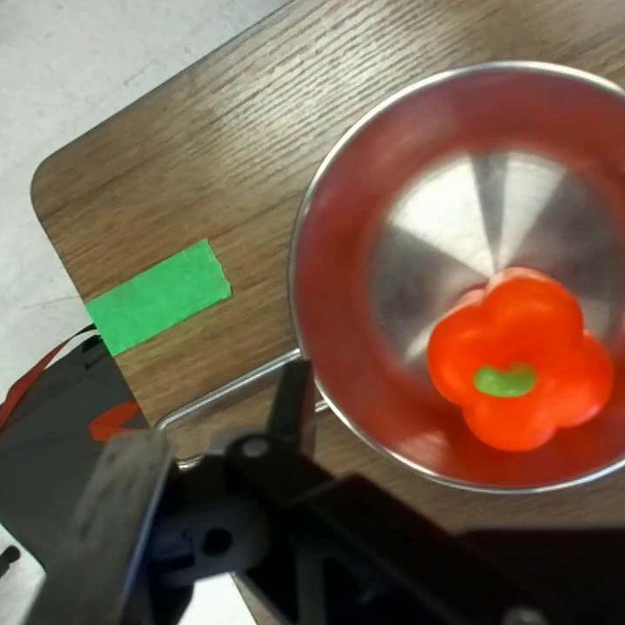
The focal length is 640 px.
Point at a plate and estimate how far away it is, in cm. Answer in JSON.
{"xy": [428, 218], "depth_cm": 24.0}
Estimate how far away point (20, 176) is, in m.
1.048
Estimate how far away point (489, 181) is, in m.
0.233
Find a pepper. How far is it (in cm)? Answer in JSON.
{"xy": [546, 346], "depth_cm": 19.6}
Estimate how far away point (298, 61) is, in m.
0.241
